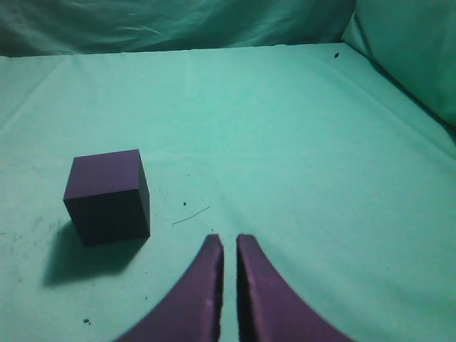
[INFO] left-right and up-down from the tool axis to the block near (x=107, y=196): 8.9 cm to the left, 6.6 cm down
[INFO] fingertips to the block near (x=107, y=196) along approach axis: 13.7 cm
